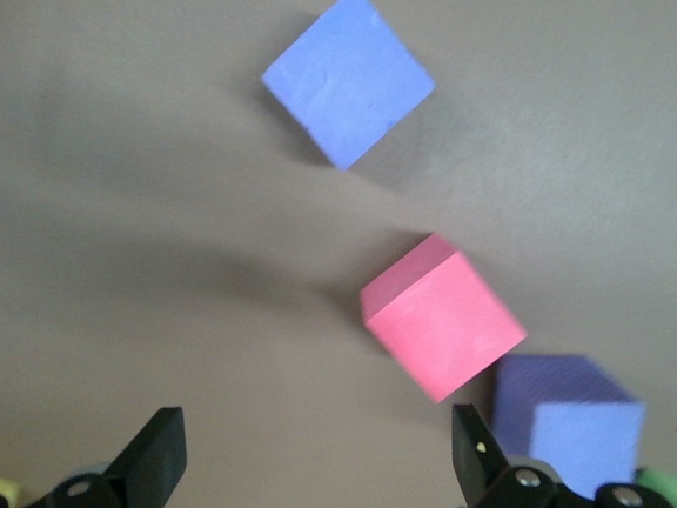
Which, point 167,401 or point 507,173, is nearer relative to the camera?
point 507,173

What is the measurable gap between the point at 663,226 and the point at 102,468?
40.3cm

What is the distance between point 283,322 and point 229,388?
5.9cm

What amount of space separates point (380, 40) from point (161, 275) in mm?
190

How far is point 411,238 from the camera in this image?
0.923 feet

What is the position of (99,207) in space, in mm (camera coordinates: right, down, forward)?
(-146, -28, 279)

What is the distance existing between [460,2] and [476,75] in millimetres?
41

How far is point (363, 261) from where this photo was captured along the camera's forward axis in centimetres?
28.5

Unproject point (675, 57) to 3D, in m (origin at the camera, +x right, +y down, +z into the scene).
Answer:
(0.196, -0.115, 0.256)

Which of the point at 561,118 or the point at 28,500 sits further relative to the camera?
the point at 28,500

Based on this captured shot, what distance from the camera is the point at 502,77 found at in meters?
0.26

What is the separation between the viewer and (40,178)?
10.85 inches

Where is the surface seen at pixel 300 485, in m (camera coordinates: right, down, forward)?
(-0.027, 0.161, 0.319)

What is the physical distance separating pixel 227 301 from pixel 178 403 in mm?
80

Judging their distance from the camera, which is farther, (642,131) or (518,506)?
(642,131)

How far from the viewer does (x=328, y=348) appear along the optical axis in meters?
0.30

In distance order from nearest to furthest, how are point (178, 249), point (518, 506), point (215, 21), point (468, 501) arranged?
point (518, 506)
point (468, 501)
point (215, 21)
point (178, 249)

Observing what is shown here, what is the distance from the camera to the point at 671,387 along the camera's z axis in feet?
0.99

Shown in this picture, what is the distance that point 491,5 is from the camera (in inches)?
9.92

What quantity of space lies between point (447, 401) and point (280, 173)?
186 mm

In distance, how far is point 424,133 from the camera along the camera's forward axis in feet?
0.88

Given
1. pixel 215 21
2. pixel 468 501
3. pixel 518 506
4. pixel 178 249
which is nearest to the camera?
pixel 518 506

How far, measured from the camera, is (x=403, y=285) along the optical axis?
0.24 metres
